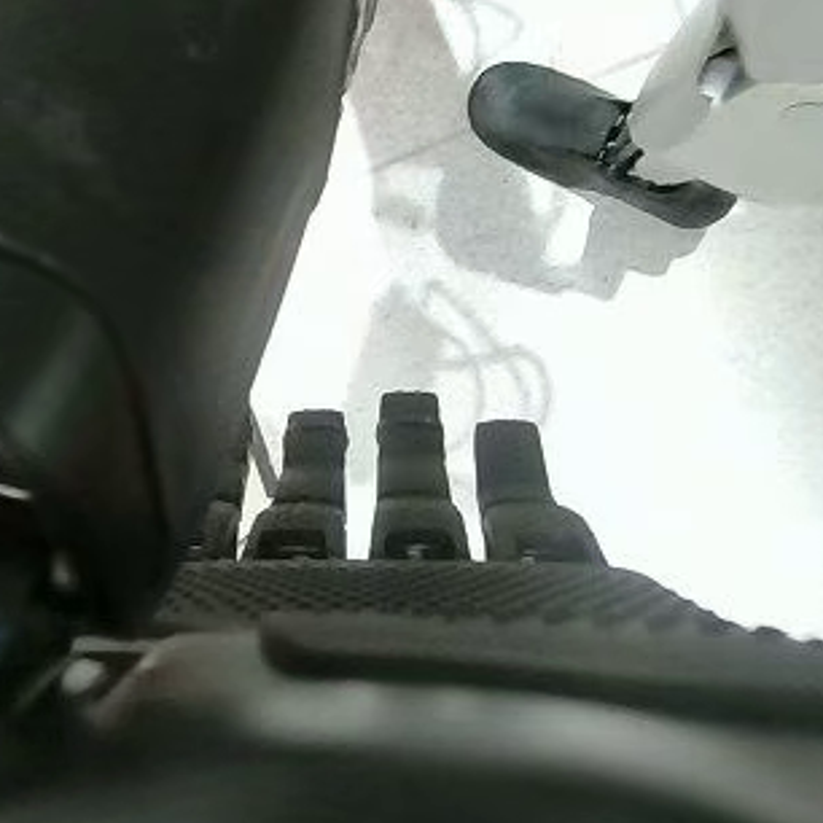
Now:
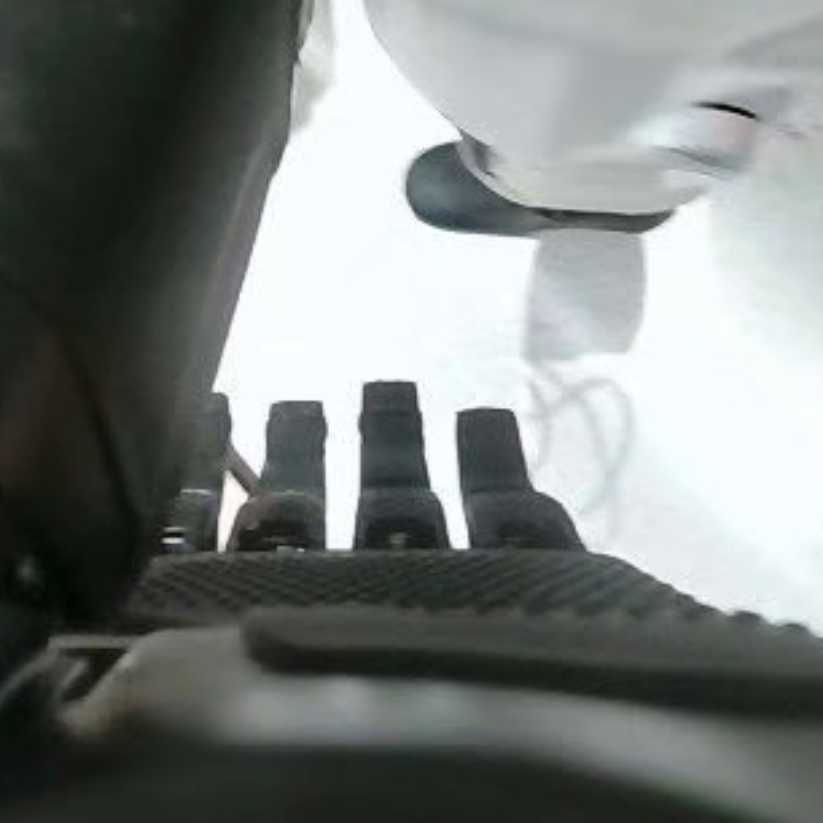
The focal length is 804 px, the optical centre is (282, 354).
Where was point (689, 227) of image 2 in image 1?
[723, 243]
